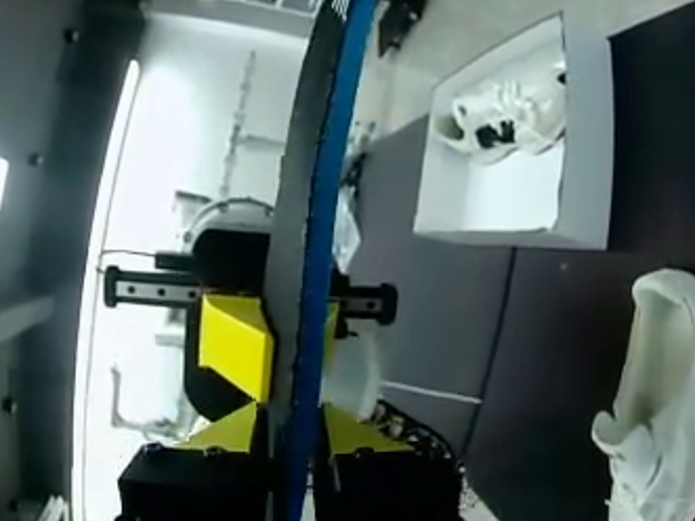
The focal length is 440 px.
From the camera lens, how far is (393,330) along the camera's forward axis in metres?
1.067

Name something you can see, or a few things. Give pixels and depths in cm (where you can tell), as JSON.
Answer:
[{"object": "sneaker", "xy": [658, 425], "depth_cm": 27.6}, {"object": "white box", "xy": [574, 183], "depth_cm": 46.3}, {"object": "insole", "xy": [332, 110]}]

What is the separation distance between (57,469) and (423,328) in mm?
5368

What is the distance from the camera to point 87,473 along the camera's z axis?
4214 mm

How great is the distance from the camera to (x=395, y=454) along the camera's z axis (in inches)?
3.47

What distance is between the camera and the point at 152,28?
433.5cm

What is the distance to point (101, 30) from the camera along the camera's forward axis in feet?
13.427

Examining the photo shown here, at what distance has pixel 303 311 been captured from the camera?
91 mm

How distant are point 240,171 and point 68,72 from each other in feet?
8.073

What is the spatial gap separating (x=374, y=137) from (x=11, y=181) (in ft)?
11.731

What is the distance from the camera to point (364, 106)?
434.3cm

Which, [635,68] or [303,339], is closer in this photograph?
[303,339]

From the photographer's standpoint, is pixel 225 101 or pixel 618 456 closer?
pixel 618 456

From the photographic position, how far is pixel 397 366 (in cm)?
99.9

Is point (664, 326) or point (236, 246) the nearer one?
point (236, 246)

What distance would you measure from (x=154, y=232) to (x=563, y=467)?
4663 millimetres

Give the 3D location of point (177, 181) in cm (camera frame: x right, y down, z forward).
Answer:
(-182.5, -85.3, 450.3)

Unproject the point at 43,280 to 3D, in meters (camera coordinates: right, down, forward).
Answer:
(-3.339, 0.245, 4.083)
